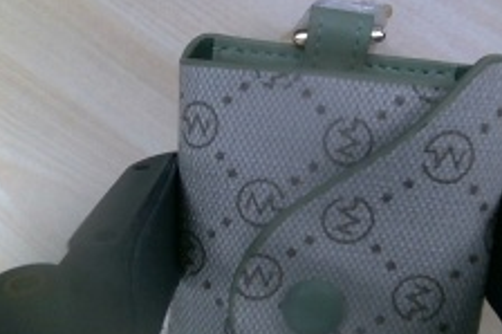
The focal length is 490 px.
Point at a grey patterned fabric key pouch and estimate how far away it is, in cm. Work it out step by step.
Position in the image: (346, 142)
Edge pixels: (184, 208), (490, 228)
Apparent size = sqrt((490 - 184)**2 + (228 - 208)**2) = 307 px
True size ~ 5.2 cm
Distance = focal length * true size / apparent size = 490 * 5.2 / 307 = 8.3 cm
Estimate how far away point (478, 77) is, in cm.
7.5
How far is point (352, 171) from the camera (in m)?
0.078
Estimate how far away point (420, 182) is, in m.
0.077
